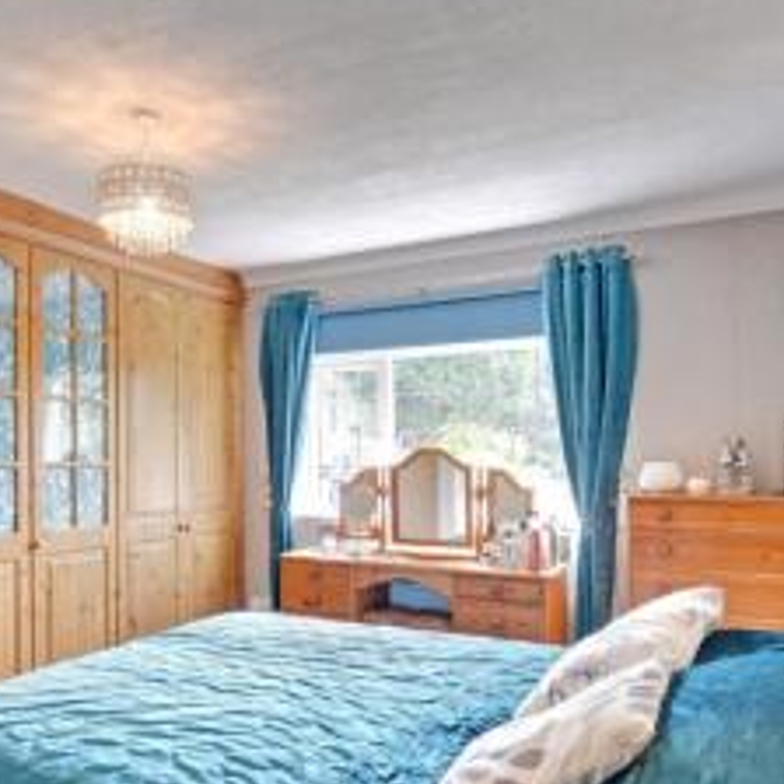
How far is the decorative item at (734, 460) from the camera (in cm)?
282.4
